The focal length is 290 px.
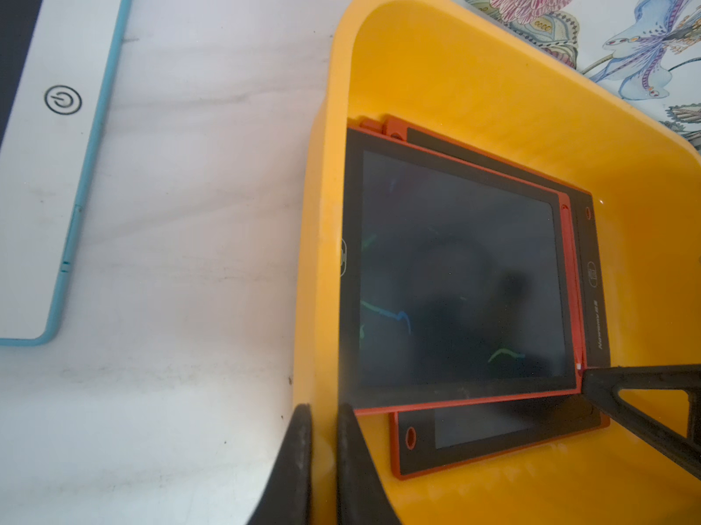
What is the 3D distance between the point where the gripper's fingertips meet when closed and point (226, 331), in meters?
0.072

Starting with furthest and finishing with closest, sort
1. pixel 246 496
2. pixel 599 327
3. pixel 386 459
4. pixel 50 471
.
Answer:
pixel 599 327 > pixel 386 459 > pixel 246 496 > pixel 50 471

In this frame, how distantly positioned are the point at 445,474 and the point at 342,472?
0.447ft

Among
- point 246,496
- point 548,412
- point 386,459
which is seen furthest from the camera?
point 548,412

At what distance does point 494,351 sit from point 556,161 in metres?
0.163

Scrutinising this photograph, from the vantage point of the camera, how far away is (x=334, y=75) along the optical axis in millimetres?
99

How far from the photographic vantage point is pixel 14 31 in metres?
0.110

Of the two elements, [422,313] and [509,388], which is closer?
[422,313]

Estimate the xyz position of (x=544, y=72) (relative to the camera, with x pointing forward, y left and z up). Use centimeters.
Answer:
(17.4, -10.8, 10.1)

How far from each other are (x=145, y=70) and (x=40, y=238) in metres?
0.088

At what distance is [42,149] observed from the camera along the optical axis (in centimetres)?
11.1

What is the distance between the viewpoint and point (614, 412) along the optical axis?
18.4cm

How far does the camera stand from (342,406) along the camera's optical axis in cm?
9.1

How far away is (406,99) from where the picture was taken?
17.7 centimetres

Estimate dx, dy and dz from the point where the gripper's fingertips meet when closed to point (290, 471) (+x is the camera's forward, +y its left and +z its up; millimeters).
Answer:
(-29, 6, 4)

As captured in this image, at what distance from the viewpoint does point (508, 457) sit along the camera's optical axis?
0.204 metres

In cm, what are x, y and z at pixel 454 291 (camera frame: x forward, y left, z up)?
(17.3, -5.8, -1.5)

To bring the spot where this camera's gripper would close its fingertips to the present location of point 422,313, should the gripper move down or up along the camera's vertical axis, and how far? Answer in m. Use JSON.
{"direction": "up", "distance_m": 0.023}

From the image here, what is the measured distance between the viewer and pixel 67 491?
0.107 metres

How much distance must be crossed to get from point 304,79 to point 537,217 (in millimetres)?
183

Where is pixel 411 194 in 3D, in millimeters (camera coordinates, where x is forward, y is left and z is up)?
(168, -33, 36)

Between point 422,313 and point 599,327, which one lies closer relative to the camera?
point 422,313

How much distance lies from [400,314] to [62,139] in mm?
170

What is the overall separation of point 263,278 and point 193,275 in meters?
0.034

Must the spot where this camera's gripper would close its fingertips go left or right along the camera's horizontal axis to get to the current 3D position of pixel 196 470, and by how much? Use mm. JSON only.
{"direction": "left", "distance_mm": 61}

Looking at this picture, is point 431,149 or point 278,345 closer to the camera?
point 278,345

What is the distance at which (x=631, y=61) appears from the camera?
0.374 m
